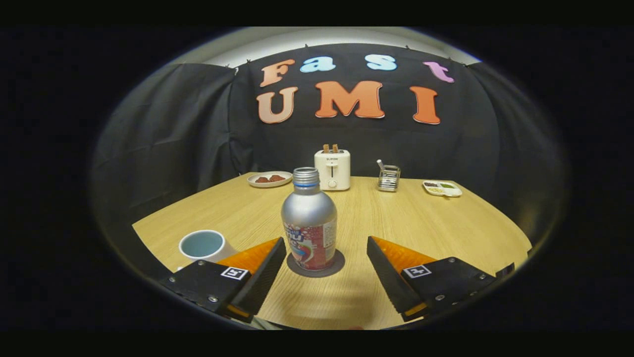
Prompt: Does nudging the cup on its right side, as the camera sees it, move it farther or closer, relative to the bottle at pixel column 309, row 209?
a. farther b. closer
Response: a.

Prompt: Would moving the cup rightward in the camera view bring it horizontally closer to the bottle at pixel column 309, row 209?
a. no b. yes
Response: b.

